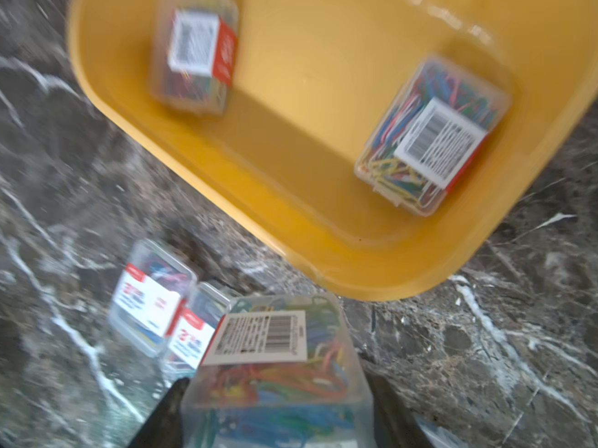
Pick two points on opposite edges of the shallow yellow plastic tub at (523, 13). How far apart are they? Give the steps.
Physical size ~ 20.8 cm
Opposite edges: (117, 123), (574, 123)
Size in the image = 574 - 117 = 457 px
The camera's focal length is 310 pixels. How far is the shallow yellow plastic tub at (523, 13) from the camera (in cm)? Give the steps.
Depth = focal length * physical size / size in the image = 310 * 20.8 / 457 = 14.1 cm
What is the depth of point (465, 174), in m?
0.163
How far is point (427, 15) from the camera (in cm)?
17.7
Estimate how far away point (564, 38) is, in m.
0.126
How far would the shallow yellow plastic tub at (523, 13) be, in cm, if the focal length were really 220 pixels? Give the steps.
Depth = focal length * physical size / size in the image = 220 * 20.8 / 457 = 10.0 cm
